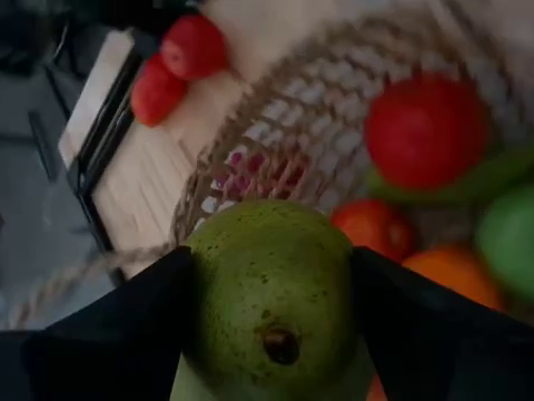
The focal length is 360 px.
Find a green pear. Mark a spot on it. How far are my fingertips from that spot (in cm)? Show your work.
Where the fingertips would meet: pixel (278, 266), depth ≈ 11.0 cm
Green pear: pixel (269, 296), depth ≈ 8.1 cm
Ahead = object depth - fingertip depth = 8.1 - 11.0 = -2.9 cm
Right of the fingertips ≈ -0.4 cm
Down from the fingertips ≈ 0.2 cm
Straight-line distance = √(ahead² + right² + down²) = √((-2.9)² + (-0.4)² + 0.2²) = 2.9 cm
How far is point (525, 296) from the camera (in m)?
0.235
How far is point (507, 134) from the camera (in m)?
0.278
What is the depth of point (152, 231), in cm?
60.0
